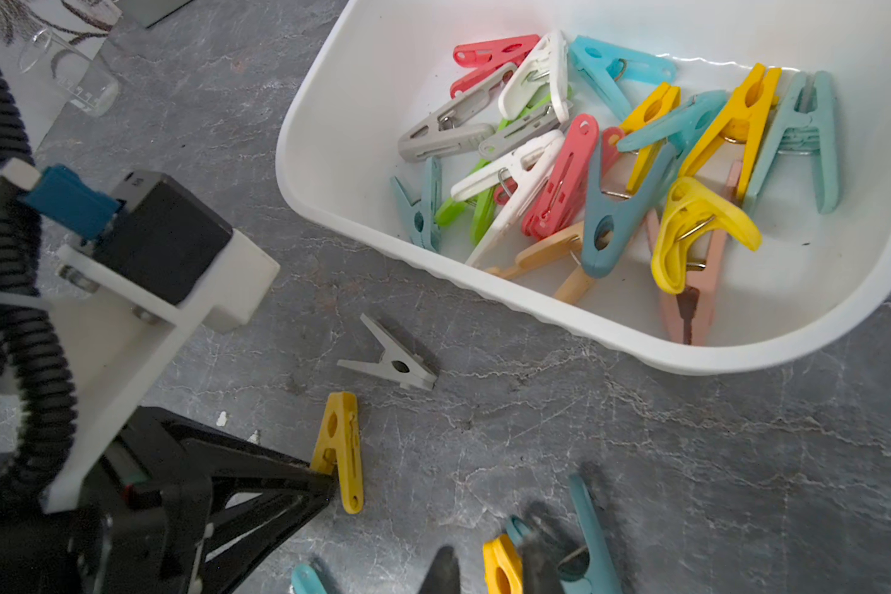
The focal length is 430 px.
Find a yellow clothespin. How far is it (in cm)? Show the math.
Location: (341, 448)
Edges: (313, 454), (360, 452)
Size in pixels = sqrt((360 - 313)^2 + (454 - 452)^2) = 47 px
True size ≈ 2.3 cm
Depth = focal length * true size / size in pixels = 430 * 2.3 / 47 = 21.0 cm
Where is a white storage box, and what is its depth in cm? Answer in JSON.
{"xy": [719, 356], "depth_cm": 11.2}
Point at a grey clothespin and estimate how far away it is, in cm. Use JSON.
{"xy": [391, 363], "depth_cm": 21.4}
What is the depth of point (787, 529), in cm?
14.9
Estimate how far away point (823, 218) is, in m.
0.166
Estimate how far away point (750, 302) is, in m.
0.171
